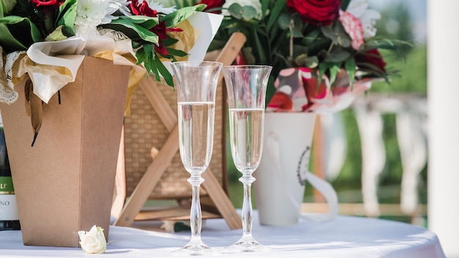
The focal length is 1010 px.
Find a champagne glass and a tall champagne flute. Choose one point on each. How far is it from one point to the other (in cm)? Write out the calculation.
Champagne glass: pixel (246, 135), depth ≈ 129.9 cm
Tall champagne flute: pixel (196, 133), depth ≈ 126.8 cm
Gap in the image plane ≈ 6.4 cm
Depth gap = 129.9 - 126.8 = 3.1 cm
Distance = √(gap in the image plane² + depth gap²) = √(6.4² + 3.1²) = 7.1 cm
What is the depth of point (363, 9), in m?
1.67
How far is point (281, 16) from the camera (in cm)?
161.2
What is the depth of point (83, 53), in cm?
135.2
